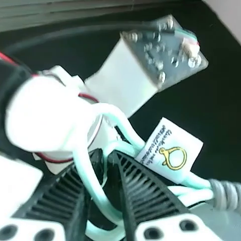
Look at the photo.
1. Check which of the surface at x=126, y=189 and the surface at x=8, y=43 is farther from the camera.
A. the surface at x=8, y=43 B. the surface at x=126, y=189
A.
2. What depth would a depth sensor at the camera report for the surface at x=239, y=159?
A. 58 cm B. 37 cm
B.
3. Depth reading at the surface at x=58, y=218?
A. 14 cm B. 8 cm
B.
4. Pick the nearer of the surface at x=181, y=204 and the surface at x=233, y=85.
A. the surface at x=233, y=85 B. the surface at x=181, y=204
B.
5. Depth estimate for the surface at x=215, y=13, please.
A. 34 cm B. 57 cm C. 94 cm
B.
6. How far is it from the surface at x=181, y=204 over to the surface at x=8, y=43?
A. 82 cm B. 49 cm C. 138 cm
B.
